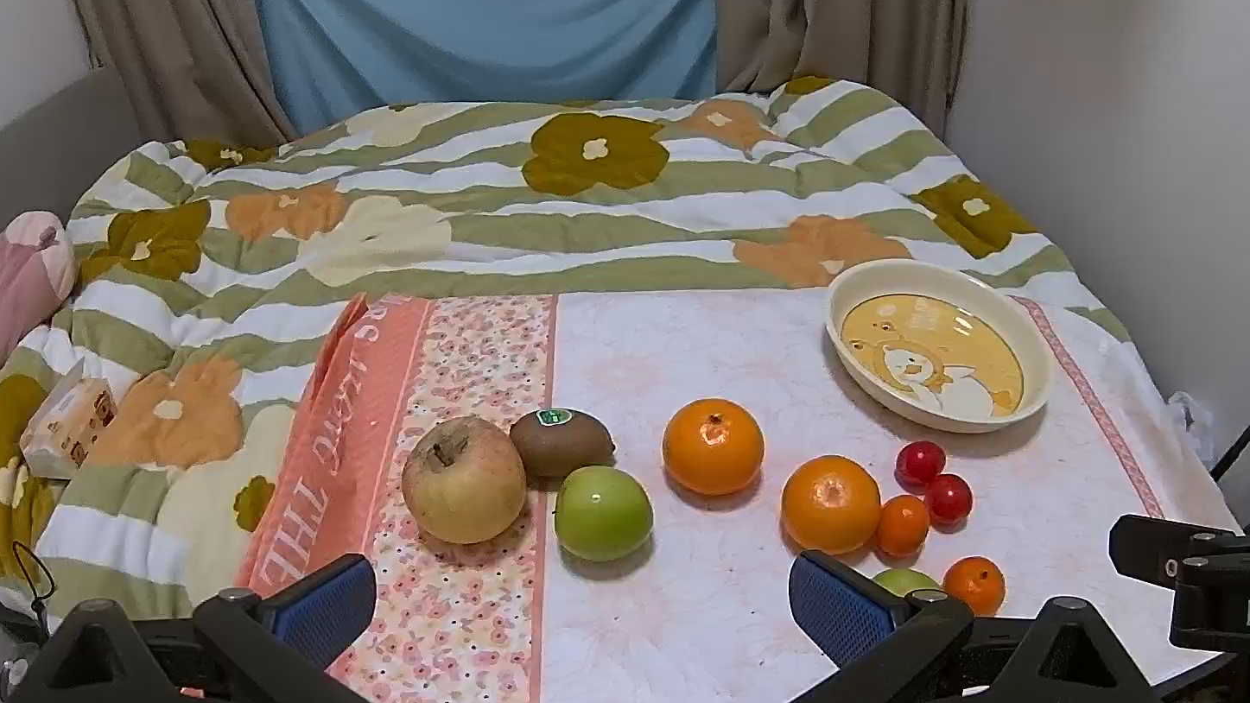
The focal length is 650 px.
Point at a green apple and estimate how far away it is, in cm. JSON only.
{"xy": [600, 504], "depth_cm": 34.2}
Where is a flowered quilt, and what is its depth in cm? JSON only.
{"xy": [221, 262], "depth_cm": 95.5}
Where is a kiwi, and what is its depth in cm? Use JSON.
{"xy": [557, 441], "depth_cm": 38.8}
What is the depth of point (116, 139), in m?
1.15
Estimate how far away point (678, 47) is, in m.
1.45
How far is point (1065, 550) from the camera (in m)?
0.33
